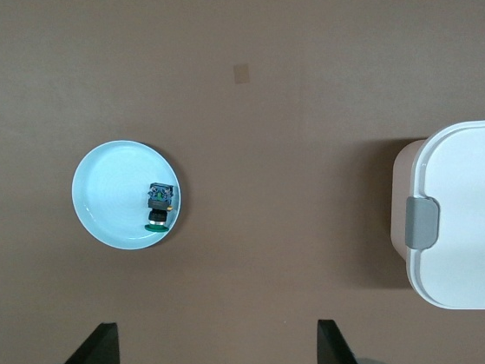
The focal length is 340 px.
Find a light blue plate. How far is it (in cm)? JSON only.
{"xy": [114, 176], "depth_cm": 57.3}
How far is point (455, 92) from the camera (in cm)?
52.2
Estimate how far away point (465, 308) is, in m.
0.43
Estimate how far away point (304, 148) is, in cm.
54.9
